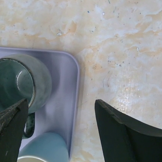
Looking down the gripper's axis, the fingertips are behind the green cup at pixel (14,83) by 9.5 cm.
Along where the gripper points, the separation between its tips and the tray at pixel (61,66) is 11.6 cm.
The side-to-side move that centers the gripper on the green cup at pixel (14,83) is 9.0 cm to the left.
